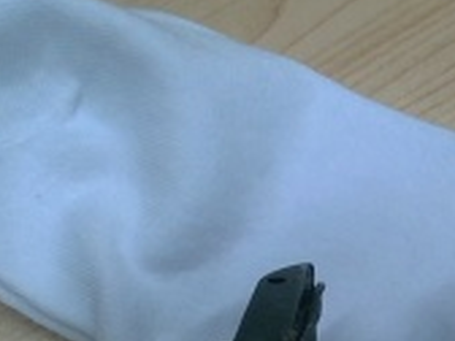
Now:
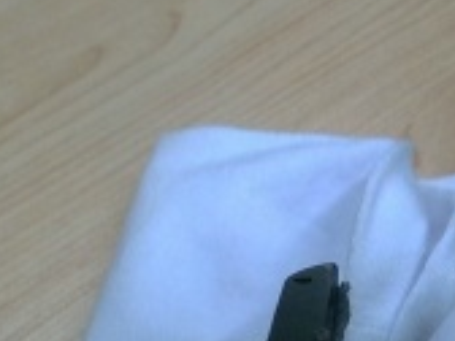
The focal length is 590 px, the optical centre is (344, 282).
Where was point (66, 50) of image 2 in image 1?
hidden
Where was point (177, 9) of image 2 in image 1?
out of view
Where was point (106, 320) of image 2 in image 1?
out of view
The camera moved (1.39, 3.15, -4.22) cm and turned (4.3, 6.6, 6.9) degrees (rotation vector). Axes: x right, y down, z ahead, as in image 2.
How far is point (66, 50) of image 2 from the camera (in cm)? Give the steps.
Same point in image 1: hidden, so can't triangulate
Estimated depth ≈ 19.5 cm
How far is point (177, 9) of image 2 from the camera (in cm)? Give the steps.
Same point in image 1: out of view, so can't triangulate
Estimated depth ≈ 21.6 cm
